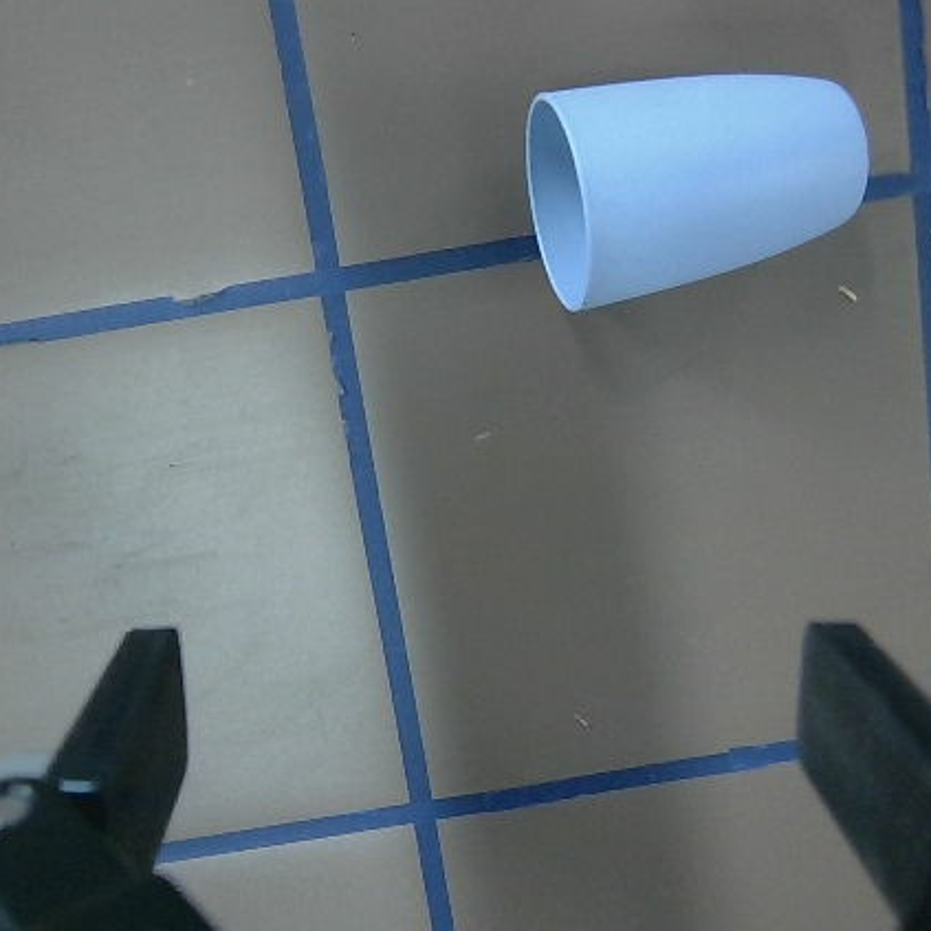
The depth at the cup is 336 millimetres.
The breadth of the cup is about 69 millimetres.
The object referred to as the cup is roughly 118 millimetres long.
